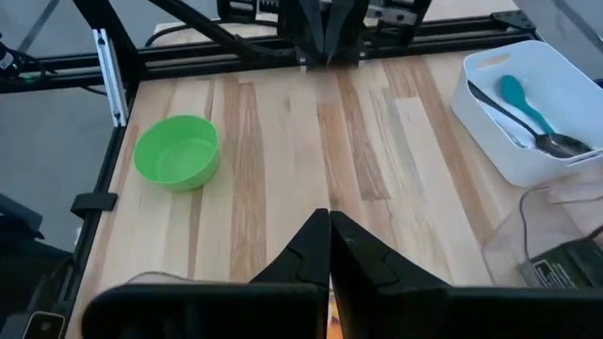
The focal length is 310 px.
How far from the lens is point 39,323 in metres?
0.317

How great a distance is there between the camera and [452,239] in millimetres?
386

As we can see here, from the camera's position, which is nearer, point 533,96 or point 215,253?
point 215,253

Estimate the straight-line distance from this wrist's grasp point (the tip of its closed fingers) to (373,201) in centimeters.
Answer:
32.4

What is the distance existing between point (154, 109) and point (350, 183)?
362 millimetres

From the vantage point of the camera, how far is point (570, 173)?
0.393m

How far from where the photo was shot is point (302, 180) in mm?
443

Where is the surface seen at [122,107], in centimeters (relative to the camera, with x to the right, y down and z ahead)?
(-30.6, -10.9, 51.7)

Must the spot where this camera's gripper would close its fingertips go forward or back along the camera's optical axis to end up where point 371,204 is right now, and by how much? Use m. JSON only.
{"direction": "forward", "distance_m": 0.308}

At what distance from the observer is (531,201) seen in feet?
1.001

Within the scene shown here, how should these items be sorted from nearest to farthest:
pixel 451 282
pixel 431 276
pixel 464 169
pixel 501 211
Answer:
1. pixel 431 276
2. pixel 451 282
3. pixel 501 211
4. pixel 464 169

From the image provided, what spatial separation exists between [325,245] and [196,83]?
561 mm

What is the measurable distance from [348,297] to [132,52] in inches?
23.98

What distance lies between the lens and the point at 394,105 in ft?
1.678

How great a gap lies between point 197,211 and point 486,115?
1.380 feet

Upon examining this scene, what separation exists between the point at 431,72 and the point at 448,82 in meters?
0.036

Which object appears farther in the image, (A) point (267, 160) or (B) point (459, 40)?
(B) point (459, 40)

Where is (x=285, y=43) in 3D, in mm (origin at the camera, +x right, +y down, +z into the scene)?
(-31, -247, 587)

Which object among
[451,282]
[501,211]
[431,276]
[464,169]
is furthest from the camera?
[464,169]

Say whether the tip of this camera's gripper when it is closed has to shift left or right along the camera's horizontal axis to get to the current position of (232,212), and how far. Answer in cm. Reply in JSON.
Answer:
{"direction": "left", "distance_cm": 10.6}

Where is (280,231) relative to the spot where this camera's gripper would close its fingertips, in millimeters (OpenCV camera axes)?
(-39, 59, 293)

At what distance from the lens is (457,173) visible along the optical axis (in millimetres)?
436

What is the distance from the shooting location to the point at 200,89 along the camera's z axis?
0.556 m

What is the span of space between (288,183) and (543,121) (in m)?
0.399

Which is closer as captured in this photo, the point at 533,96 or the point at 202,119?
the point at 202,119

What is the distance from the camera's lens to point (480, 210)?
1.328 feet

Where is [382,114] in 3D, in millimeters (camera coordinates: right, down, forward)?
(132, -95, 504)
